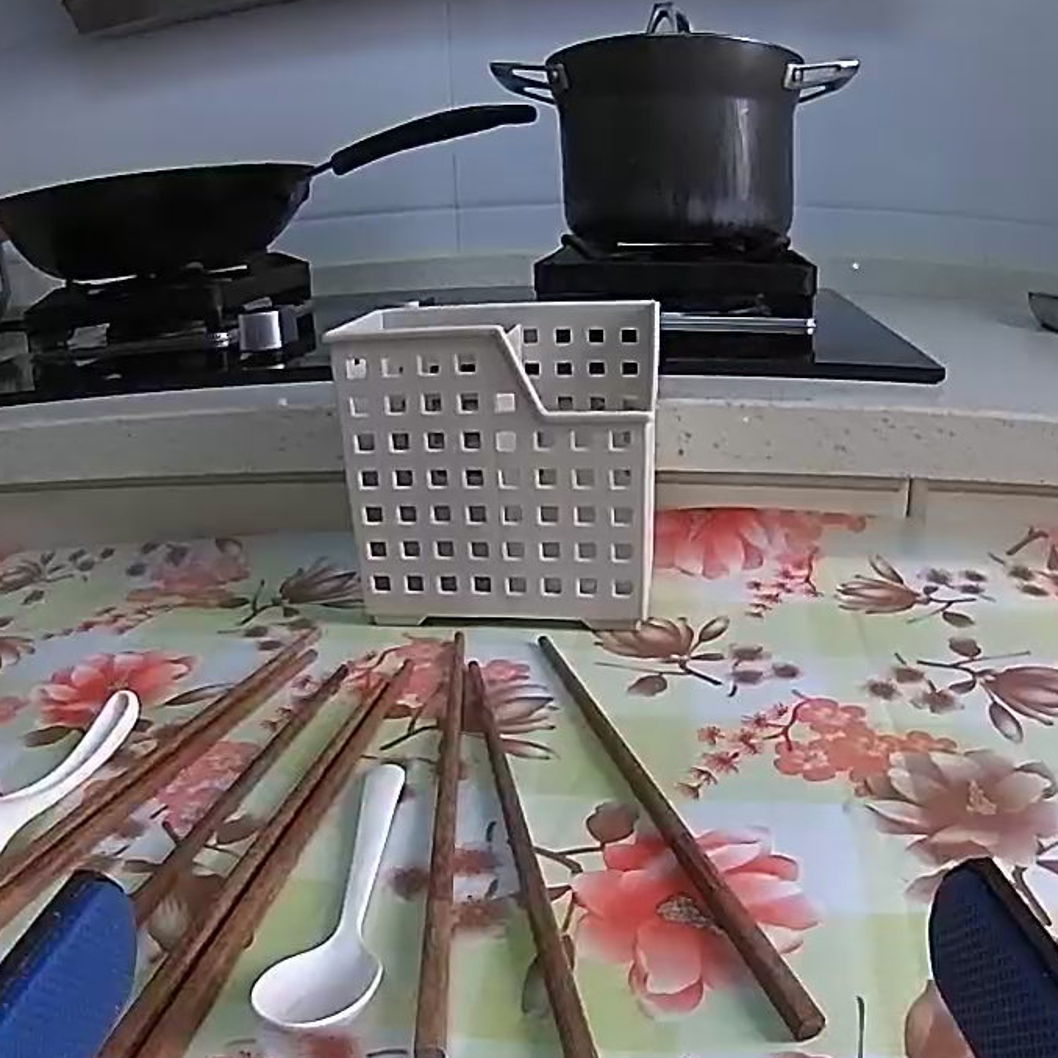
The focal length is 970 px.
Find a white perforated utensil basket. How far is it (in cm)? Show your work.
Pixel: (497, 435)
Opposite edges: (345, 467), (653, 461)
Apparent size = sqrt((653 - 345)^2 + (467 - 461)^2) = 308 px
Real size ≈ 14.2 cm
Depth = focal length * real size / apparent size = 970 * 14.2 / 308 = 44.7 cm
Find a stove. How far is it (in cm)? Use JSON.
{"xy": [741, 308], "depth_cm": 67.2}
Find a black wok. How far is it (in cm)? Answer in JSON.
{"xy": [141, 224], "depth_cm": 68.5}
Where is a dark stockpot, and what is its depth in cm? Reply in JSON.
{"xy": [680, 132], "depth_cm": 62.3}
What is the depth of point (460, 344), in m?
0.41
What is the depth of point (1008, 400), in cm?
49.3
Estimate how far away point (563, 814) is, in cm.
33.1
